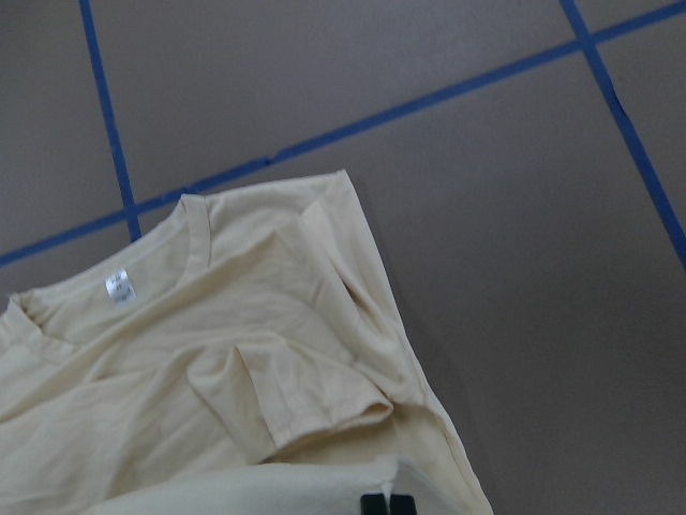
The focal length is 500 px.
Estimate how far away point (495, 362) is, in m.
0.352
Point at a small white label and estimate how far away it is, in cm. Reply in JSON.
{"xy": [120, 289], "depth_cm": 41.4}
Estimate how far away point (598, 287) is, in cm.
34.9
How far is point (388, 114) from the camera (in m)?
0.408
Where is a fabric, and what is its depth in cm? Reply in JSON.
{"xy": [258, 348], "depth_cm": 38.3}
